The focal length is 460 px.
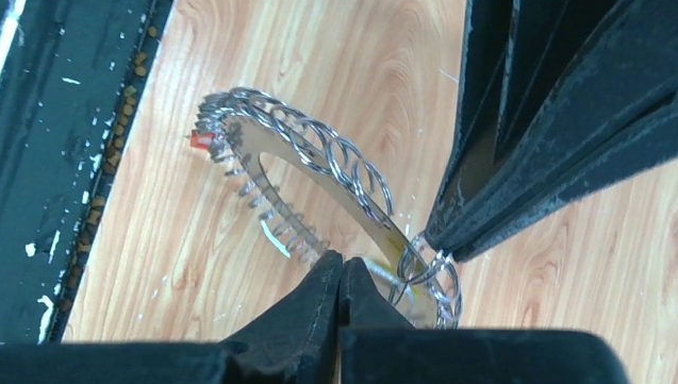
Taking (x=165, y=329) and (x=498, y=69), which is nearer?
(x=498, y=69)

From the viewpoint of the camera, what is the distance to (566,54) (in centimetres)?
9.6

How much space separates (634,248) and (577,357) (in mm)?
514

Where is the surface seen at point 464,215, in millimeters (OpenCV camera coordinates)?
(32, 6, 115)

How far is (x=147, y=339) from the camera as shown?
0.30 m

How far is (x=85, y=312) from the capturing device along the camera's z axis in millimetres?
290

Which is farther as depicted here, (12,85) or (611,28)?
(12,85)

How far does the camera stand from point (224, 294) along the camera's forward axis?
317 mm

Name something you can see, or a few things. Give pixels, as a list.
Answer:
- keyring (286,163)
- red tag (198,142)
- thin silver key (384,270)

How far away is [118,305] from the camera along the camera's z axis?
0.970 ft

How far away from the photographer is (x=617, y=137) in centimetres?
8.5

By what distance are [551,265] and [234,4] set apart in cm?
34.9

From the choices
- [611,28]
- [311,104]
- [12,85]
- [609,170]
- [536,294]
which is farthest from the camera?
[536,294]

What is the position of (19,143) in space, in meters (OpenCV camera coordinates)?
(-0.189, -0.029, 0.279)

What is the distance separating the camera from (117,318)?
0.970 ft

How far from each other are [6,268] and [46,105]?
10.0 cm

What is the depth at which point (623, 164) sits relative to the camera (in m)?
0.09

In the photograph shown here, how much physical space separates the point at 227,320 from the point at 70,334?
9.4cm
